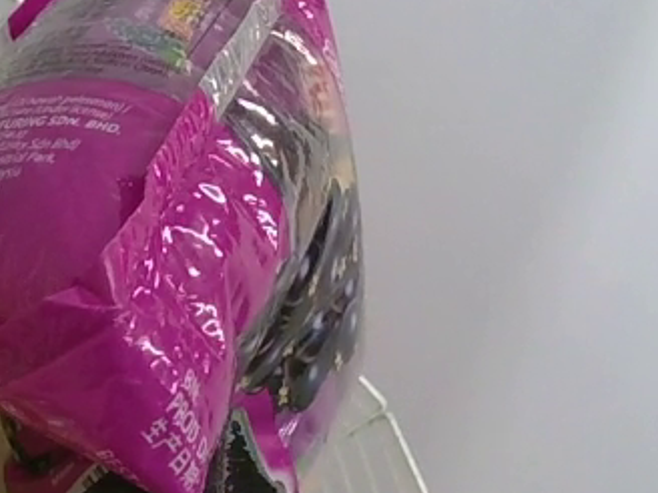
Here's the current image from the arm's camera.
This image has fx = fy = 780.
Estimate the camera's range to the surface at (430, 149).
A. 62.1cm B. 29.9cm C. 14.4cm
A.
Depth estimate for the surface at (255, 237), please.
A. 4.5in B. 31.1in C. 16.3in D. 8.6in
A.
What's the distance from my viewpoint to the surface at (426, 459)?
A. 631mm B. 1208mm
A.
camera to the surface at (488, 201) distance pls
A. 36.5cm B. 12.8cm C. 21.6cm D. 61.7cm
D.
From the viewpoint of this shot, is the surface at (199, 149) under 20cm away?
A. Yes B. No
A.
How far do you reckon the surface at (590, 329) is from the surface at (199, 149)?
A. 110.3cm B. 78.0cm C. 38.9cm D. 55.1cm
D.
